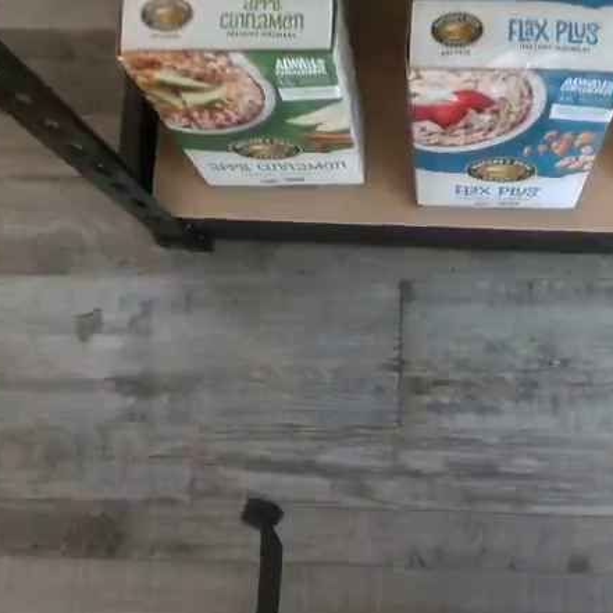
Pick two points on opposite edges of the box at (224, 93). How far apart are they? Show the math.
Real size ≈ 13.0 cm
Edge pixels: (145, 93), (355, 93)
Size in the image = 355 − 145 = 210 px
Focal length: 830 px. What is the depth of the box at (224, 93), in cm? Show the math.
Distance from the camera = focal length × real size / size in the image = 830 × 13.0 / 210 = 51.4 cm
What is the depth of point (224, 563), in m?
0.719
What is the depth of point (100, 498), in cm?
73.2
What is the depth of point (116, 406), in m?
0.741
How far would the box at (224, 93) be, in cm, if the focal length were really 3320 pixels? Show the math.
Distance from the camera = focal length × real size / size in the image = 3320 × 13.0 / 210 = 205.5 cm
